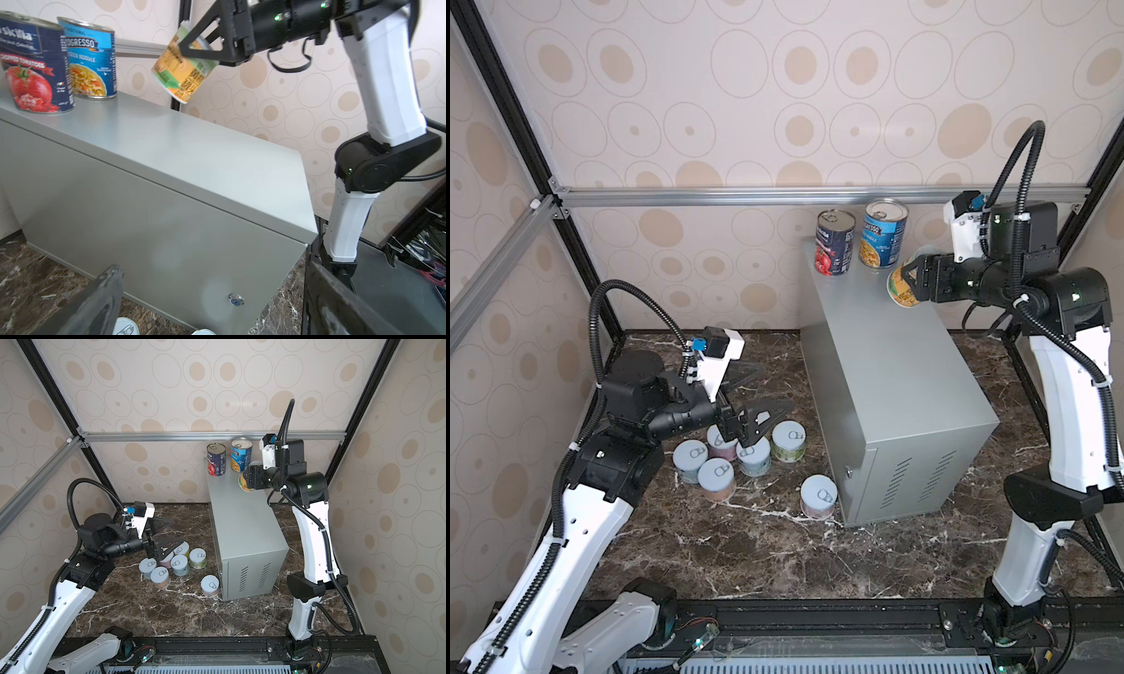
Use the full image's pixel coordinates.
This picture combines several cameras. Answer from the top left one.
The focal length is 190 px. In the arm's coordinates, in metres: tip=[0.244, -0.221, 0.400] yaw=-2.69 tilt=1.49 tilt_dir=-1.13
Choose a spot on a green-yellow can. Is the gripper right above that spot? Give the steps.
Green-yellow can: at (185, 76)
Going straight down, the gripper lands at: (201, 318)
Offset right in the image: about -0.052 m
Offset up in the image: about 0.254 m
Image right, in the arm's axes = (cos(yaw), sin(yaw)) = (cos(-2.69), sin(-2.69)) = (-0.900, -0.436)
Image up, in the arm's axes = (-sin(yaw), cos(yaw)) = (0.436, -0.900)
Move = offset right * image right + offset up * image up = -0.052 * (-0.900, -0.436) + 0.254 * (0.436, -0.900) = (0.158, -0.206) m
Target = tip + move = (0.244, -0.221) + (0.158, -0.206) = (0.402, -0.427) m
Length of the move = sqrt(0.158^2 + (-0.206)^2) = 0.260 m
Lined up (within 0.02 m)? 0.260 >= 0.02, so no
